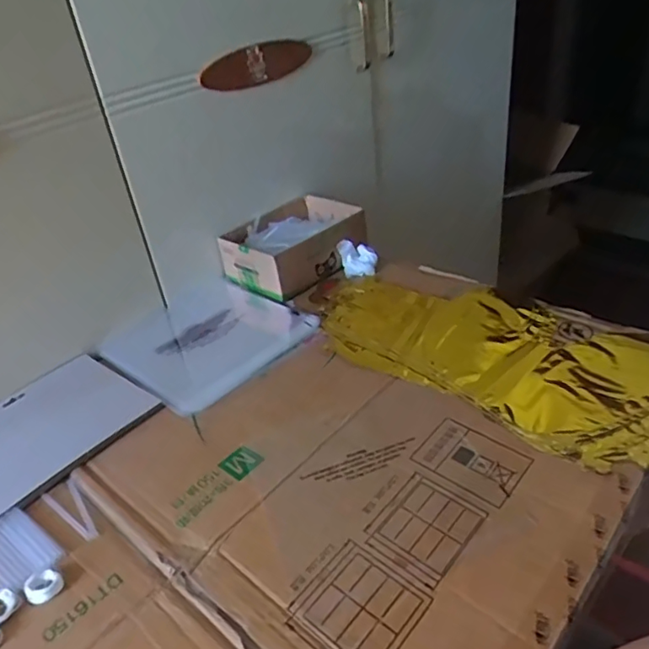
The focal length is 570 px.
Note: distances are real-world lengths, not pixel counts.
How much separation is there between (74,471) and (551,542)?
44.0cm

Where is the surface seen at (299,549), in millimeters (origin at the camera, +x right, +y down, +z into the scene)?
(-20, 182, 463)

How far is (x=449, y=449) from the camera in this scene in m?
0.539

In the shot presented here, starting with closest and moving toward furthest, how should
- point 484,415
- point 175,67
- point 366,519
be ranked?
point 366,519
point 484,415
point 175,67

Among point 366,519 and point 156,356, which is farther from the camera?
point 156,356

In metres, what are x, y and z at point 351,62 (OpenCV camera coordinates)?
(0.043, -0.424, 0.928)

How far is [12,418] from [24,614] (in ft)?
0.873

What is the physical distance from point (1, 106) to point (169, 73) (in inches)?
18.69

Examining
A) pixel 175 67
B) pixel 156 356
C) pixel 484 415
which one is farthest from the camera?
pixel 175 67

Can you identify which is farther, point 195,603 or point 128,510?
point 128,510

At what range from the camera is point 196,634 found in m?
0.416

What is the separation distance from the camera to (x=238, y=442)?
0.569 m

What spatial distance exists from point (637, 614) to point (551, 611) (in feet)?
1.573

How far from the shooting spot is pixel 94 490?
0.543 m

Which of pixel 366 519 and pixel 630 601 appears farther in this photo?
pixel 630 601

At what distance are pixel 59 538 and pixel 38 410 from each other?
203 millimetres

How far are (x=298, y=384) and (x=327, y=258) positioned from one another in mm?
256

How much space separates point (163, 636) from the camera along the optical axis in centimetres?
41.6

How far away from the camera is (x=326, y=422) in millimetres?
580

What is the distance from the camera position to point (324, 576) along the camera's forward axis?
0.445 metres

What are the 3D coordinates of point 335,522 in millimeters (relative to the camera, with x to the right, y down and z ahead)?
(10, 167, 485)

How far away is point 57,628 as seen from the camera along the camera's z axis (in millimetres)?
431

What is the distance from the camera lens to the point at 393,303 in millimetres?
775
